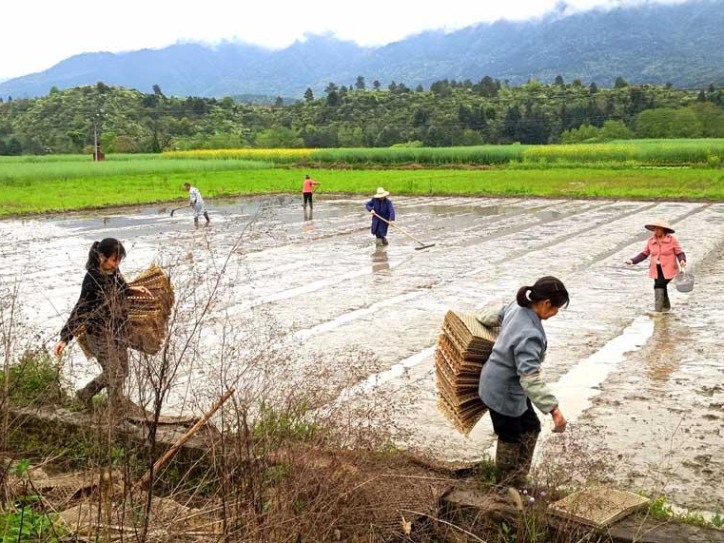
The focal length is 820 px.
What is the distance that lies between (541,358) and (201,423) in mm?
1877

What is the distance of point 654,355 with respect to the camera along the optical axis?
834 cm

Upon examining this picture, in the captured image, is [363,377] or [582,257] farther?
[582,257]

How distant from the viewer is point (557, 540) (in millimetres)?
3927

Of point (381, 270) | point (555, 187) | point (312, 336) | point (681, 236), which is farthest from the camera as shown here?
point (555, 187)

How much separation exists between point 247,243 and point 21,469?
13.7 m

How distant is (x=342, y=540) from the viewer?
155 inches

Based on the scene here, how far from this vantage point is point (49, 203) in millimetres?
27133

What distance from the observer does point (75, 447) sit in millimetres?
5401

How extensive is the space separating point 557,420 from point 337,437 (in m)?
1.25

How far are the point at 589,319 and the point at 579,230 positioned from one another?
10253mm

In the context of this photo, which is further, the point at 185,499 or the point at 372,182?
the point at 372,182

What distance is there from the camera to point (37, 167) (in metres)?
43.6

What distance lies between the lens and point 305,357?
8.24 m

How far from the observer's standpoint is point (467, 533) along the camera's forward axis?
12.0ft

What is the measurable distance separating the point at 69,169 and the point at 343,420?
40.4 metres

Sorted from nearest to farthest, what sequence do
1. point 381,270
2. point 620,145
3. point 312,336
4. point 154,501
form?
point 154,501, point 312,336, point 381,270, point 620,145

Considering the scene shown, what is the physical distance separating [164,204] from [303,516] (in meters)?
26.4

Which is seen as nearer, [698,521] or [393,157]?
[698,521]

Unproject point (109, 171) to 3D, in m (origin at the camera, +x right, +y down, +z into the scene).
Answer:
(-13.63, -5.40, 44.26)

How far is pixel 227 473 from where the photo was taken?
139 inches

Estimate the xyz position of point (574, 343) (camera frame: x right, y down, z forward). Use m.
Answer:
(2.30, 0.79, 8.86)

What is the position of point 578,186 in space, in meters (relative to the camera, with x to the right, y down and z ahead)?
(9.23, -3.60, 34.73)
